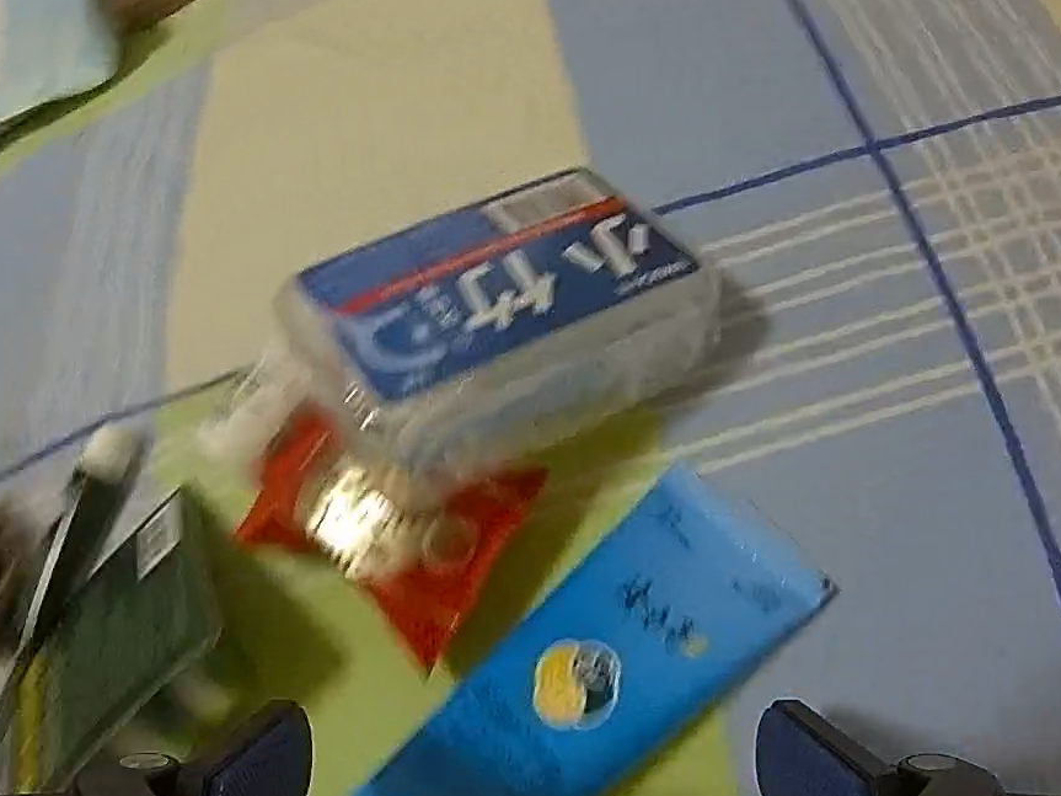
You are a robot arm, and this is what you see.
Query: wondering how long the blue-label pack near (466, 340) is
In centimetres, please. Just the number.
Result: 8.6
Query: Where along the depth axis is the blue-label pack near (466, 340), counting from the camera? In centimetres, please. Just the number.
Result: 17.9
Query: The blue squeeze tube — depth? In centimetres, please. Just the number.
Result: 18.9
Query: how far between the blue squeeze tube near (692, 589) and the blue-label pack near (466, 340)
In centimetres, please. Just the number.
Result: 6.9
